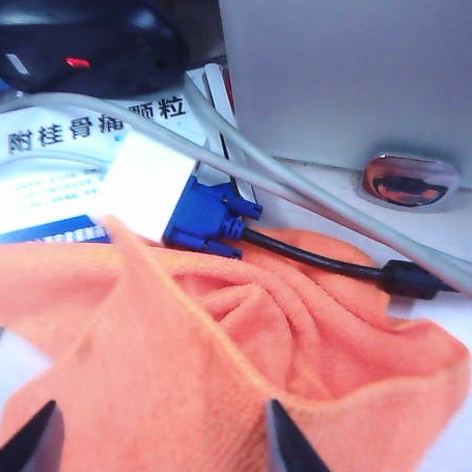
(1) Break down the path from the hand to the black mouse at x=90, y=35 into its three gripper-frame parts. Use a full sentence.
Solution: In the end effector's own frame, reaching the black mouse at x=90, y=35 takes a move of 51 mm to the left, 39 mm up and 178 mm forward.
